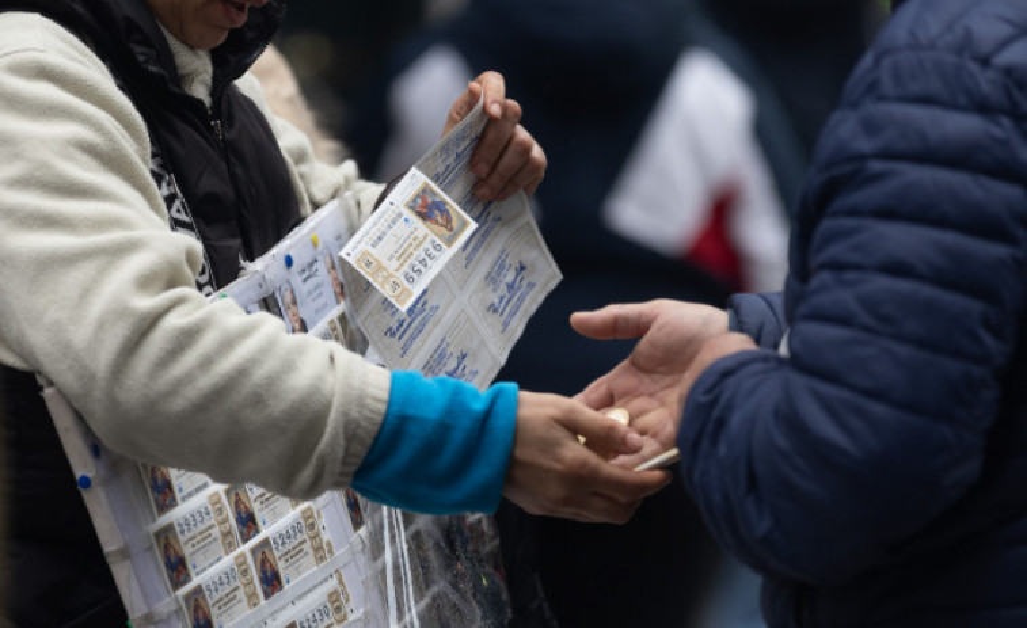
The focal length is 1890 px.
0.1 m of clearance, enough for the lottery ticket at pixel (409, 239)?
Answer: Yep.
